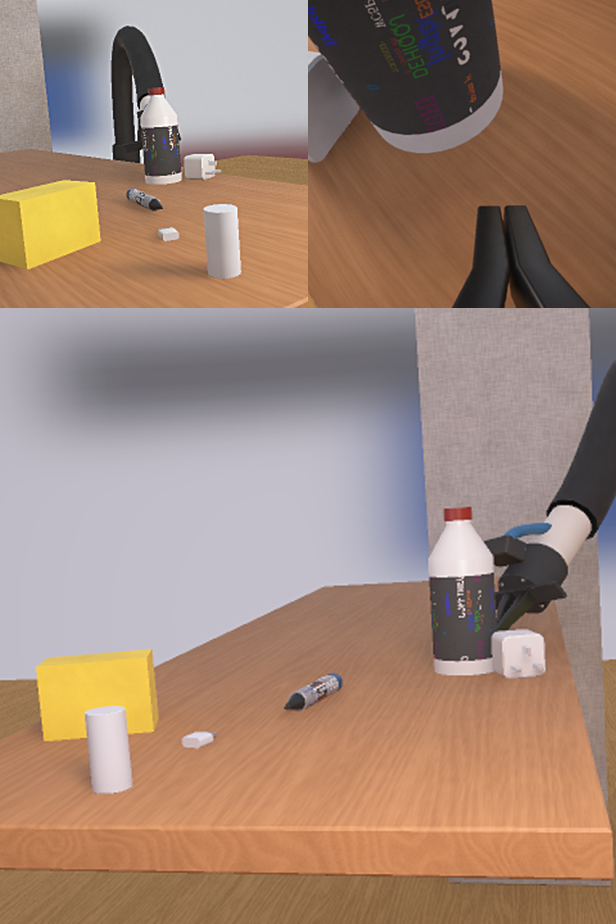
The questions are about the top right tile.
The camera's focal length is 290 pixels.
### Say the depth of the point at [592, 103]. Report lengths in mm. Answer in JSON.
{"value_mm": 125}

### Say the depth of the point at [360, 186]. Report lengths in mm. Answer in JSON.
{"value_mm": 126}

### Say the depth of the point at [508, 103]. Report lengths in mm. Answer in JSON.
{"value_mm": 133}

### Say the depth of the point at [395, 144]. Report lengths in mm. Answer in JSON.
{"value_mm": 129}

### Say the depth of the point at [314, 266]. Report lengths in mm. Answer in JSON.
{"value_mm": 110}

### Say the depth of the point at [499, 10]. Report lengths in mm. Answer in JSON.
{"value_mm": 175}

